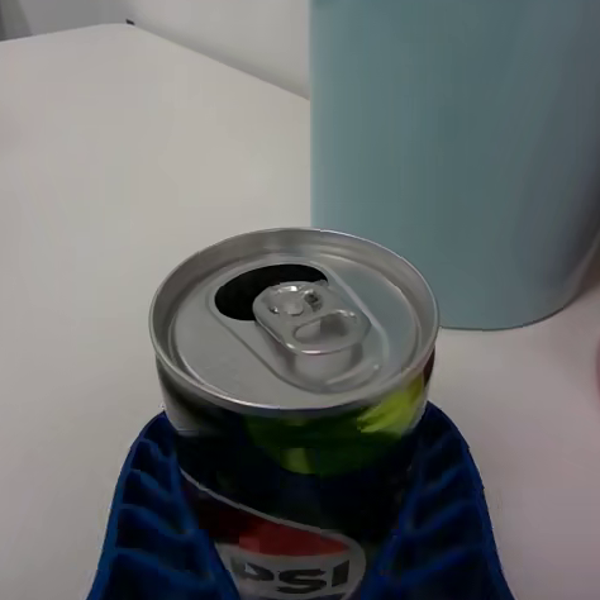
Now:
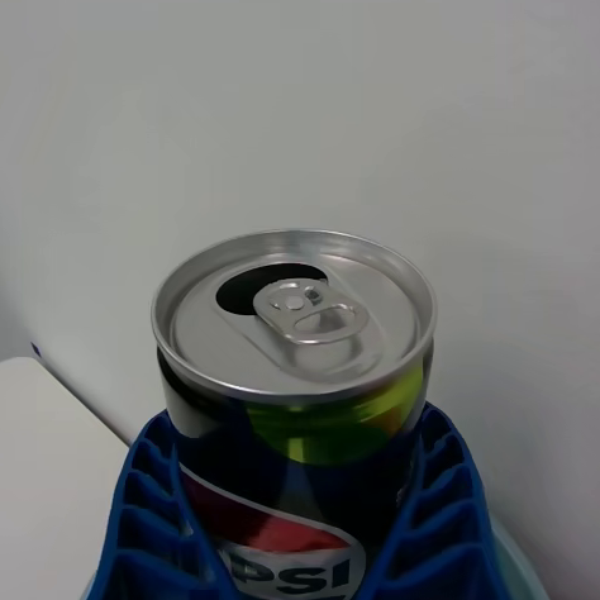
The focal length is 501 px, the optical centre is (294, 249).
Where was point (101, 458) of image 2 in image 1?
[202, 71]
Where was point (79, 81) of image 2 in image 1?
out of view
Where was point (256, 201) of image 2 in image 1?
out of view
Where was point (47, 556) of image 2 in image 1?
[157, 107]
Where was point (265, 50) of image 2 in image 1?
out of view
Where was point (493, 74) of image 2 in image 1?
out of view
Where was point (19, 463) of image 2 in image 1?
[123, 70]
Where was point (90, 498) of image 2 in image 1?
[194, 86]
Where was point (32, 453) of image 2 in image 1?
[134, 66]
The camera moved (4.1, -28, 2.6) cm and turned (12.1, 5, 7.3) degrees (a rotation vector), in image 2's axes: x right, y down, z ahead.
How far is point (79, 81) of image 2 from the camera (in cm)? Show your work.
In image 1: out of view, so can't triangulate
Depth by eye: about 33.2 cm
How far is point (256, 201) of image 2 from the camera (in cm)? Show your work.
In image 1: out of view, so can't triangulate
Depth by eye: about 24.8 cm
